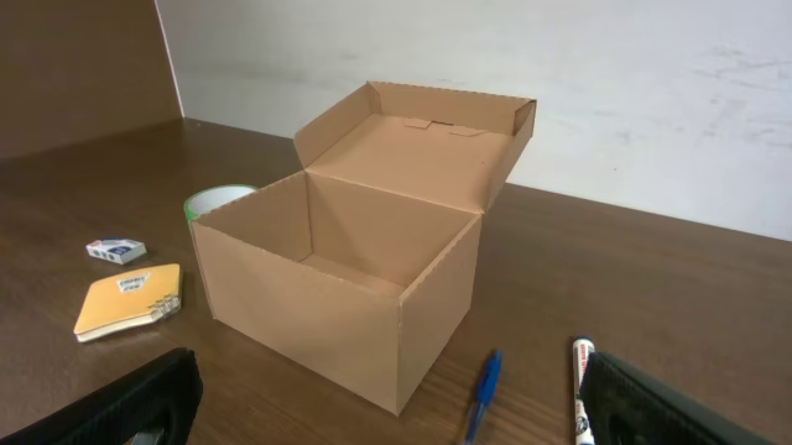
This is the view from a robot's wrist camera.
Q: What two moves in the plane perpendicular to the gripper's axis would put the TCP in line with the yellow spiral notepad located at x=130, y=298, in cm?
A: left: 24.1, then down: 14.4
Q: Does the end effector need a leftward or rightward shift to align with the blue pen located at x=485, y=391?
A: right
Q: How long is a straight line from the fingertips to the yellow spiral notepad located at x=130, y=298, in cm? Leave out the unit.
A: 36.1
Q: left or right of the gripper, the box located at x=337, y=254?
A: left
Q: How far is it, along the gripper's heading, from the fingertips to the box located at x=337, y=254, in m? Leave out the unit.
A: 0.312
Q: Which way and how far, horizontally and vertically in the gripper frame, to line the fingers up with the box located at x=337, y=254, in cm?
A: left: 6.2, then down: 14.3
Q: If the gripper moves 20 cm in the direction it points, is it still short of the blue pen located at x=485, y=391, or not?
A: no
